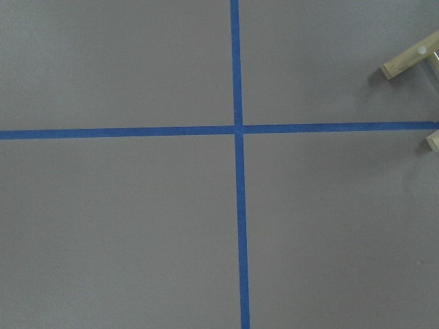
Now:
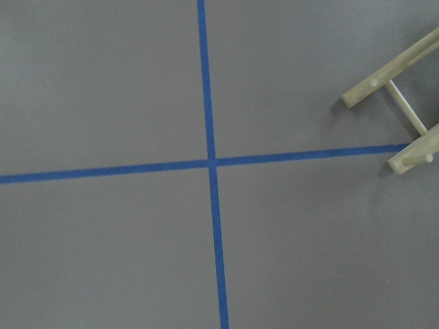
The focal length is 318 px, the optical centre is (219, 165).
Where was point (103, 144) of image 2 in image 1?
[124, 104]
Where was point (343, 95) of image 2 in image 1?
[384, 65]
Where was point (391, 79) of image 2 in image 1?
[435, 51]
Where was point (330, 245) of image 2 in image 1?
[359, 223]
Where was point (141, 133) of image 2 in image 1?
[165, 95]
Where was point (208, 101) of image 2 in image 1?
[238, 63]
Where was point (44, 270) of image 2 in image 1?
[57, 232]
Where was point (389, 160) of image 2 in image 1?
[427, 138]
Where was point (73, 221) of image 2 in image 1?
[90, 182]
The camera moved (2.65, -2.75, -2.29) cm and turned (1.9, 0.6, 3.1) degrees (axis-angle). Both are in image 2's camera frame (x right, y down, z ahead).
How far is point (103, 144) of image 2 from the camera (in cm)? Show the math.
Same point in image 1: (124, 104)
Lens distortion: small
Corrected for the turn = (124, 104) rotated by (-1.9, -0.6, -3.1) degrees = (118, 120)
Parallax in y = 120 - 144 = -24 px
Pixels from centre = 120 - 165 = -45 px
Depth = (focal length * move down - pixels from centre * move ahead) / parallax = (318 * (-2.75) - (-45) * (-2.29)) / (-24) = (-874.5 - 103.05) / (-24) = -977.55 / (-24) = 40.7 cm
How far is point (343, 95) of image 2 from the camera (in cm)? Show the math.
Same point in image 1: (384, 65)
Lens distortion: small
Corrected for the turn = (384, 65) rotated by (-1.9, -0.6, -3.1) degrees = (373, 68)
Parallax in x = 373 - 343 = 30 px
Pixels from centre = 373 - 219 = 154 px
Depth = (focal length * move right - pixels from centre * move ahead) / parallax = (318 * 2.65 - 154 * (-2.29)) / 30 = (842.7 - (-352.66)) / 30 = 1195.36 / 30 = 39.8 cm
